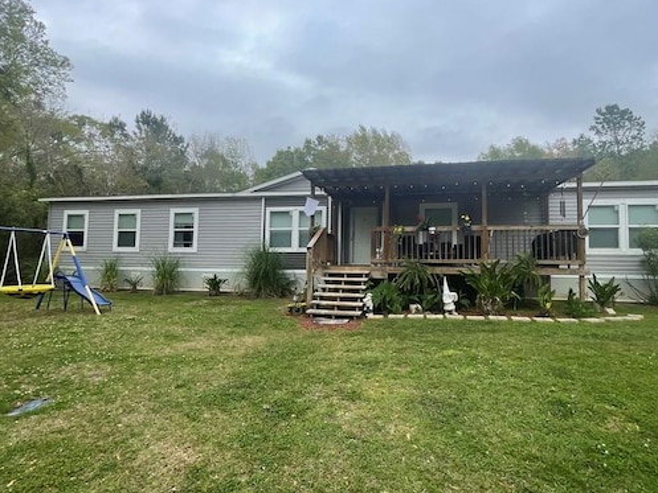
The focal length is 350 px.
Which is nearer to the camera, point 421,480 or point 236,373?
point 421,480

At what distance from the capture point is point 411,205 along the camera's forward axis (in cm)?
1037

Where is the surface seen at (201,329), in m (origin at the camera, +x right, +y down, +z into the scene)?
(-2.12, 1.41, 6.29)

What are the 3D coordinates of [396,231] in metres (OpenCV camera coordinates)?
(1.59, -0.34, 8.03)

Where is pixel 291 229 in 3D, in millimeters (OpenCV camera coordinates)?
(-1096, -547, 11155)

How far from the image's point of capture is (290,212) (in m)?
11.1

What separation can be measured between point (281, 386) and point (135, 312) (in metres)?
5.67

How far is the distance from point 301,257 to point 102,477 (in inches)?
343

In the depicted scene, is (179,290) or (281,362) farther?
(179,290)

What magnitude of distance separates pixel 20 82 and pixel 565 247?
59.6 feet

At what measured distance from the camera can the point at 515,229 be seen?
23.9 feet

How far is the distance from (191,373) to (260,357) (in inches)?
33.0

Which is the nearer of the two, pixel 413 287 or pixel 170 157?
pixel 413 287

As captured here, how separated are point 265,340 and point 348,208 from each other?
20.3 ft

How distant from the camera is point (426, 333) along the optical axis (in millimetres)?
5597

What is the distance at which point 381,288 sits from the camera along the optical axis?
7.53m

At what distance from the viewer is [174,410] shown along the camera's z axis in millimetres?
3297

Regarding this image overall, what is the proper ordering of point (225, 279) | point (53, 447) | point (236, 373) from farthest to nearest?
point (225, 279) → point (236, 373) → point (53, 447)

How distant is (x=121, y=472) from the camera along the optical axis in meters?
2.45

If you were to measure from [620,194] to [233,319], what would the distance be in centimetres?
1003

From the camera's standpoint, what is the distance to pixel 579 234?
7.01 metres

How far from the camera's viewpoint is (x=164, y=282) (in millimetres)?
11256

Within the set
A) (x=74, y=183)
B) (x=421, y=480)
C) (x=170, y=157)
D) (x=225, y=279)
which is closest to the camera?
(x=421, y=480)
